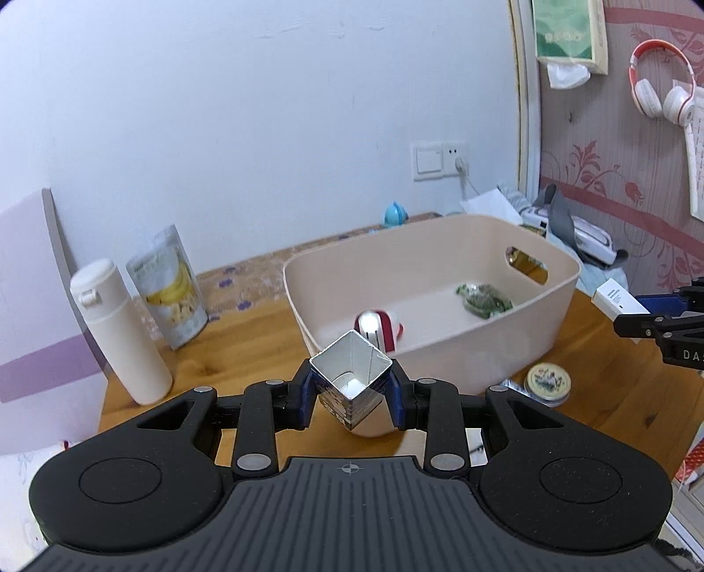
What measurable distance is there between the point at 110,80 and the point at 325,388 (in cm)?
65.7

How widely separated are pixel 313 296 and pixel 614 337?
1.368ft

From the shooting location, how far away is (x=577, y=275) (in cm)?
27.0

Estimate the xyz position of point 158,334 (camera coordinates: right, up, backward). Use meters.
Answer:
(-0.311, -0.076, -0.466)

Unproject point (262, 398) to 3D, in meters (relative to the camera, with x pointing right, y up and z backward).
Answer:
(-0.026, -0.033, -0.091)

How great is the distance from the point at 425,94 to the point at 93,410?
103.0 cm

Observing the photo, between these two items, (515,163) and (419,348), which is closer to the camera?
(419,348)

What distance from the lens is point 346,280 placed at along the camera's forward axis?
411mm

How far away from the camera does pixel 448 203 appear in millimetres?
814

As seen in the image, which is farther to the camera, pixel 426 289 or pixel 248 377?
pixel 426 289

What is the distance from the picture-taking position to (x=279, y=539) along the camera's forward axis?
4.0cm

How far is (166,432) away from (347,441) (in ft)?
0.826

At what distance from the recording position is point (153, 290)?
1.295ft

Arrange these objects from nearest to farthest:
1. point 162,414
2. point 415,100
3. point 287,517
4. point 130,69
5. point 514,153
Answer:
point 287,517 → point 162,414 → point 130,69 → point 415,100 → point 514,153

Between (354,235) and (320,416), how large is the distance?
0.464 metres

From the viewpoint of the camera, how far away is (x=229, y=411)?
9.2cm

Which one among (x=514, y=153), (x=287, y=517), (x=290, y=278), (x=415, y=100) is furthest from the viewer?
(x=514, y=153)

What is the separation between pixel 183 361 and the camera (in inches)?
16.01

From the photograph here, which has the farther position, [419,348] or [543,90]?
[543,90]

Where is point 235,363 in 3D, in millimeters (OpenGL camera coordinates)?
(-148, -98, -398)

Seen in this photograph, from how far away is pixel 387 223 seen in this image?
67.1 cm

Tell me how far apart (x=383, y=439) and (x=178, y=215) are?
54.5 centimetres

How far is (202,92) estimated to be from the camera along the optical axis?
0.482 metres
